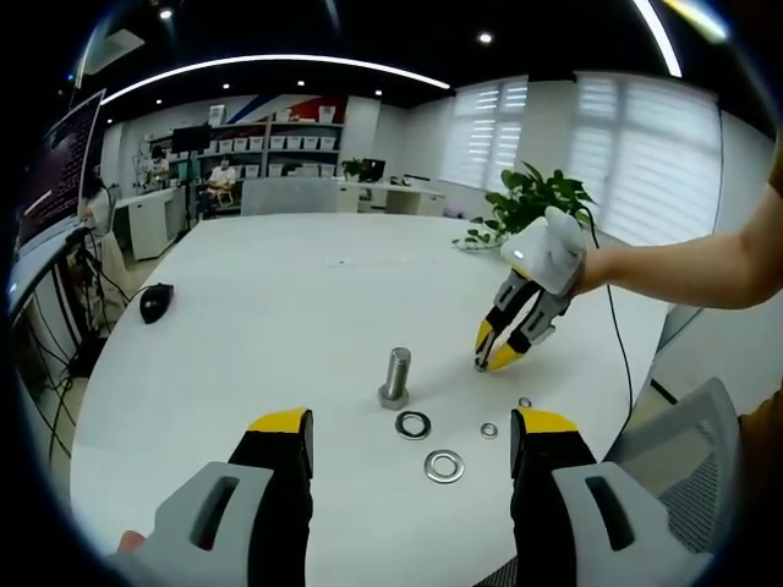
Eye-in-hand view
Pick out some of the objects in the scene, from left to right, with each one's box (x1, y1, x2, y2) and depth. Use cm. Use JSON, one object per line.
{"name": "white desk", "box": [71, 214, 667, 587], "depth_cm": 35.4}
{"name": "white storage bin", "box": [232, 138, 248, 152], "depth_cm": 370.3}
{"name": "white storage bin", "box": [270, 136, 285, 149], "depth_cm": 403.8}
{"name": "silver metal bolt", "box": [378, 347, 411, 410], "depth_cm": 24.9}
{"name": "metal flat washer", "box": [425, 449, 465, 484], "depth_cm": 19.2}
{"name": "white window blind", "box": [440, 78, 527, 191], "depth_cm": 309.2}
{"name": "green potted plant", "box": [453, 161, 593, 249], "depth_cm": 78.3}
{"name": "metal flat washer", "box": [481, 422, 498, 439], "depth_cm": 23.9}

